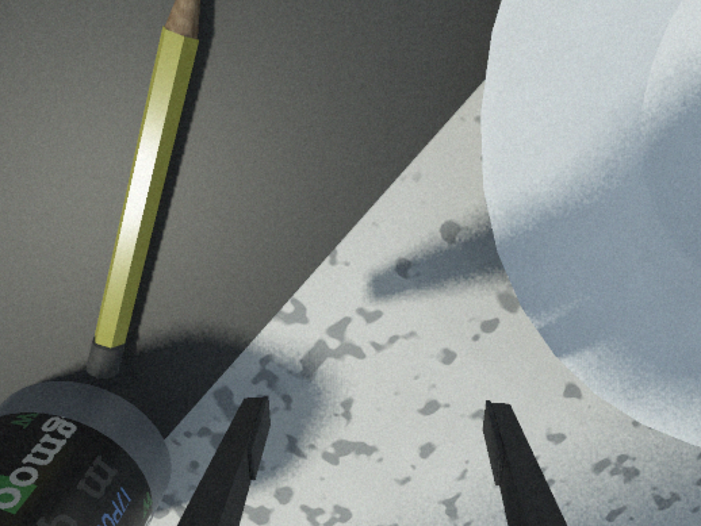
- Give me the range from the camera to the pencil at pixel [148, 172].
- ~13.7 cm
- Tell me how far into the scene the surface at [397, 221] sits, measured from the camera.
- ~14.7 cm
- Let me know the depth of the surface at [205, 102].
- ~13.7 cm
